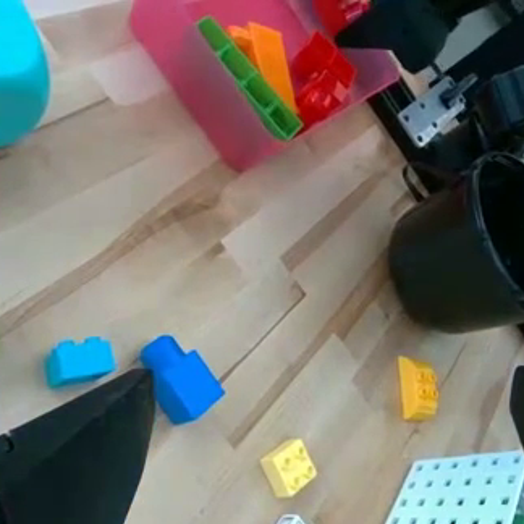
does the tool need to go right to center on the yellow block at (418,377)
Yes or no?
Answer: Yes.
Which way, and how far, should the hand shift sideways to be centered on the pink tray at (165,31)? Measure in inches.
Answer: Left 4.5 in.
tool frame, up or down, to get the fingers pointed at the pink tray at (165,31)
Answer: Up.
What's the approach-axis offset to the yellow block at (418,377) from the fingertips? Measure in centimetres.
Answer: 36.7 cm.
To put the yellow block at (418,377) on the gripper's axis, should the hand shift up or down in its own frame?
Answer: Down.
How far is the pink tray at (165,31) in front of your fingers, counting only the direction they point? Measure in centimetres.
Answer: 38.1 cm.
